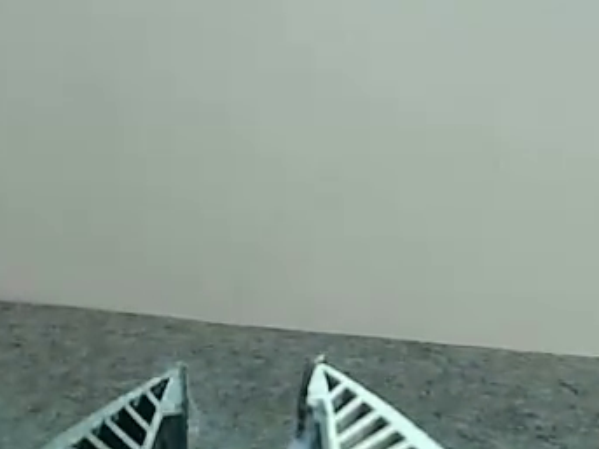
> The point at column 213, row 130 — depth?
363 millimeters
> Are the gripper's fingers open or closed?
The fingers are open, with a gap between them.
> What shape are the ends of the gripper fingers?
Pointed, roughly triangular
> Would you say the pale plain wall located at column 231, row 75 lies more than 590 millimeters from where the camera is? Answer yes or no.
No
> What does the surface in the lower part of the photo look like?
Speckled grey
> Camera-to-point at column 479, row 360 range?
369 millimeters
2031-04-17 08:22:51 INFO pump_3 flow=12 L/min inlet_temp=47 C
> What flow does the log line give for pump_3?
12 L/min
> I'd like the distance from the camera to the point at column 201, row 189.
374 millimeters
